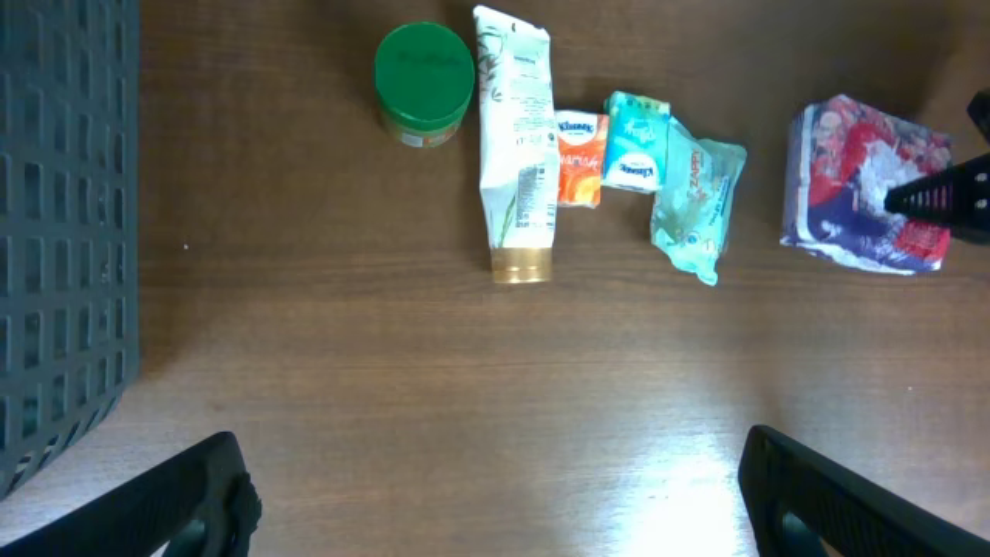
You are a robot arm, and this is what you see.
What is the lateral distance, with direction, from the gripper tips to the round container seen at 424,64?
Left by 48 millimetres.
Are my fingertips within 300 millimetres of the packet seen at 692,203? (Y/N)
N.
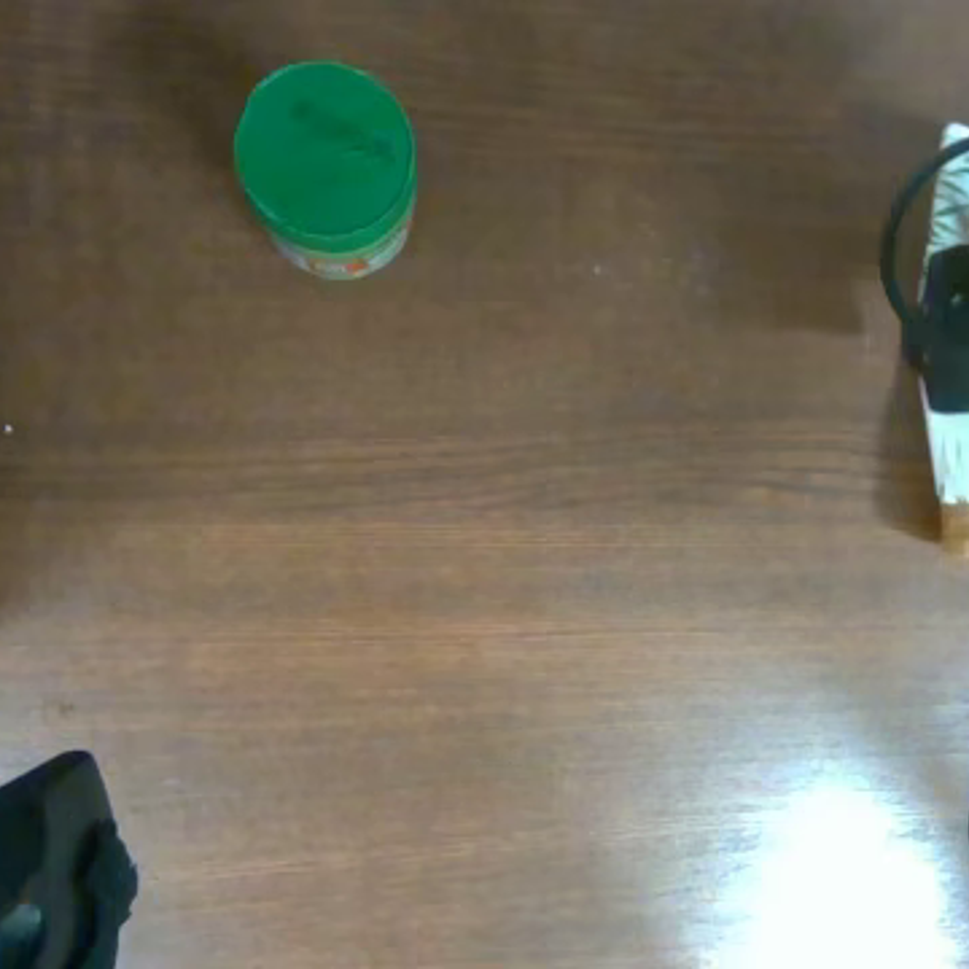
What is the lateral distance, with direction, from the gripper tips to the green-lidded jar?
Left by 84 millimetres.
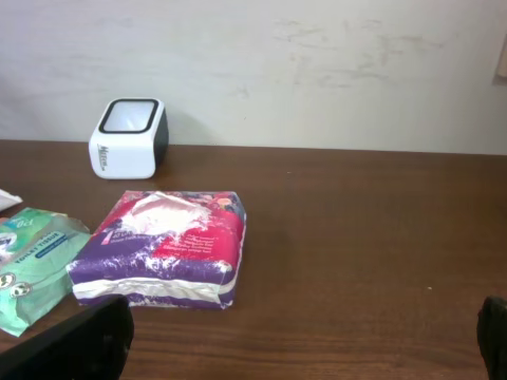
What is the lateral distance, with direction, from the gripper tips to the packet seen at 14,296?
Left by 224 millimetres.
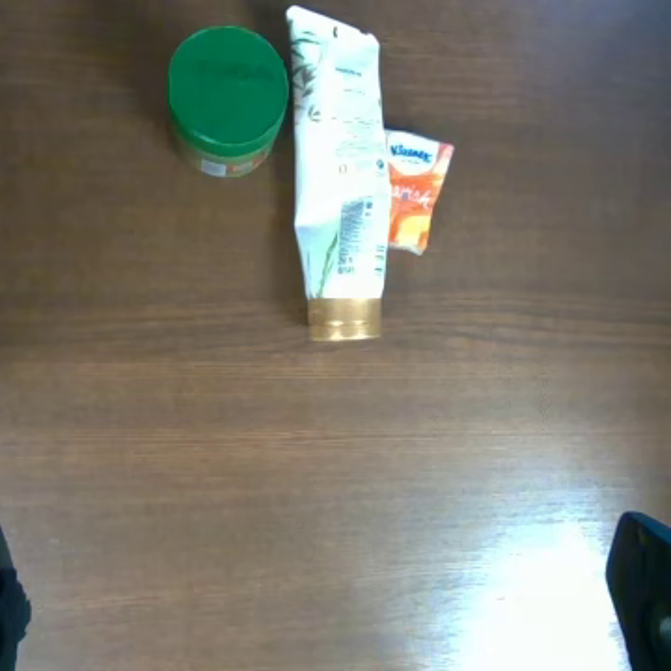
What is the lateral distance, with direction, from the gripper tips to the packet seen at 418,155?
Right by 69 millimetres.
